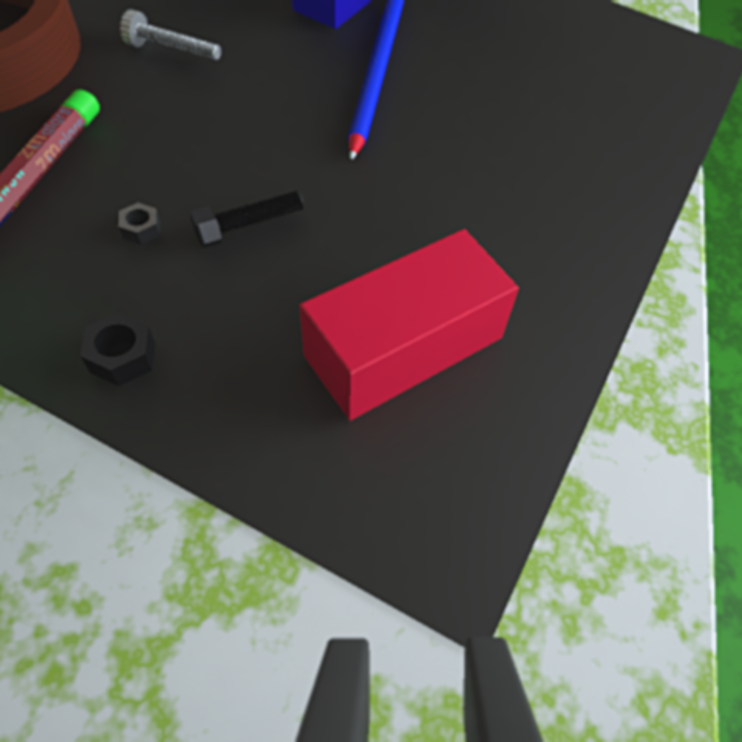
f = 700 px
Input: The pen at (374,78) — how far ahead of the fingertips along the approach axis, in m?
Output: 0.225 metres
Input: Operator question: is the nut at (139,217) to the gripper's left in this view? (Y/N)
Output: Y
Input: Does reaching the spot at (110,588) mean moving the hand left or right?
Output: left
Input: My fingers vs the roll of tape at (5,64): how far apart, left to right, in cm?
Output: left 15.9 centimetres
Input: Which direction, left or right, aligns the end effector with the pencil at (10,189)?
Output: left
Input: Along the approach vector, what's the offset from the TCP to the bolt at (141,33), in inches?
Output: 9.1 inches
